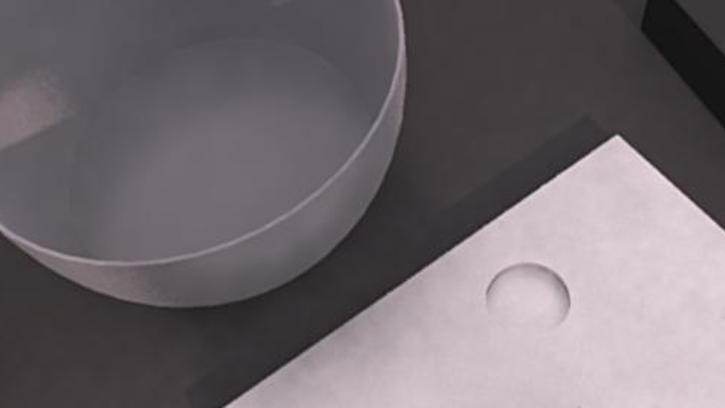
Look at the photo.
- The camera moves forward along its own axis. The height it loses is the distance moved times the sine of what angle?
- 58°
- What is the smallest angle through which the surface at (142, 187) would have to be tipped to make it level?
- 0°
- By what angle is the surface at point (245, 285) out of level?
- 77°
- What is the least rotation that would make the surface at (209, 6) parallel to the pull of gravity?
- 23°
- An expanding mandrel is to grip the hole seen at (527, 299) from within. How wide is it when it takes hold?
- 0.024m
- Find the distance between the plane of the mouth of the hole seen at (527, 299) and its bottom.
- 0.004m
